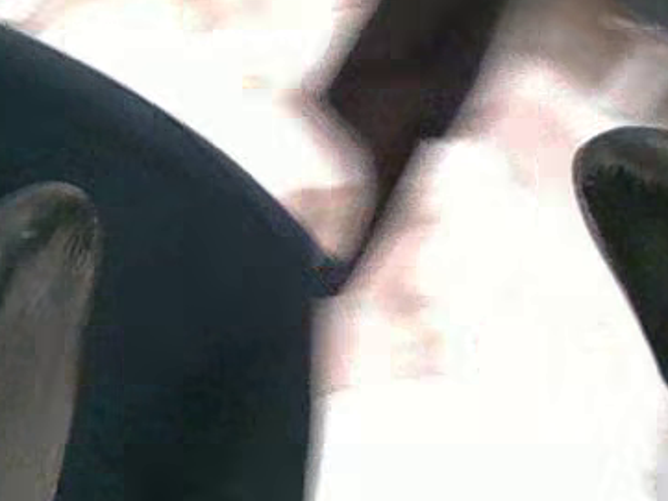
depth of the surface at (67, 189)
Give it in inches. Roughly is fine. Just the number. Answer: 4
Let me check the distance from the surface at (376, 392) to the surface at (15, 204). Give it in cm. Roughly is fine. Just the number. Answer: 89
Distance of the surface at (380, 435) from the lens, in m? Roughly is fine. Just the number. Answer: 0.92
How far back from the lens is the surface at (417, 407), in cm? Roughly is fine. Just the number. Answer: 95
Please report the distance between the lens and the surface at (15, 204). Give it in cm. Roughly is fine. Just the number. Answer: 8
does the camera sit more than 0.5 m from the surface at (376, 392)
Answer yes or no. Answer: yes
